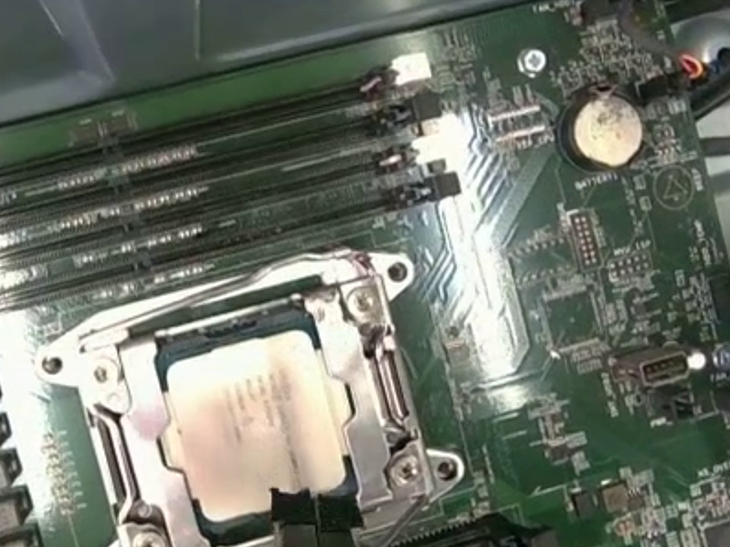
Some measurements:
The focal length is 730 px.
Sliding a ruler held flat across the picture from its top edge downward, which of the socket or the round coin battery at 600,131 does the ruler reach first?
the round coin battery
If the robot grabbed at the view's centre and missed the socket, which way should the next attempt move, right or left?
left
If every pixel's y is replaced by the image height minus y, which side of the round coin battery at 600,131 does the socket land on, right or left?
left
